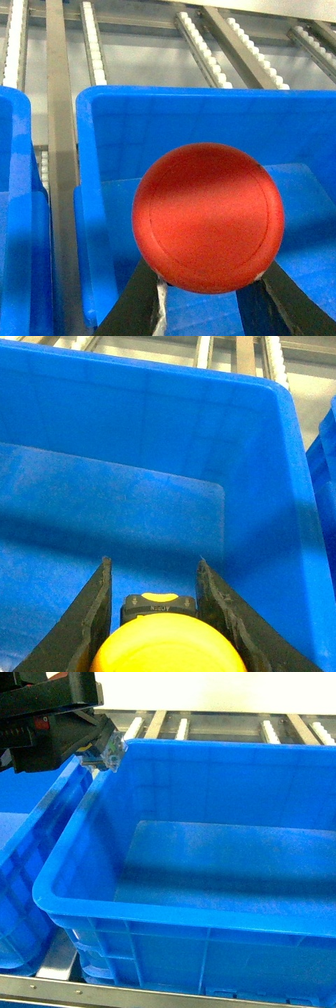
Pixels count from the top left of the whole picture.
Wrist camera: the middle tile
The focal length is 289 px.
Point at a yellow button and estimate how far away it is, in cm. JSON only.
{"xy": [169, 652], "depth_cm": 6.4}
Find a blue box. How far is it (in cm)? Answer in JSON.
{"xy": [72, 514], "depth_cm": 39.0}
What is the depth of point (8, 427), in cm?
42.2
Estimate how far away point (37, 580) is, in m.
0.34
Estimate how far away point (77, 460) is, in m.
0.44
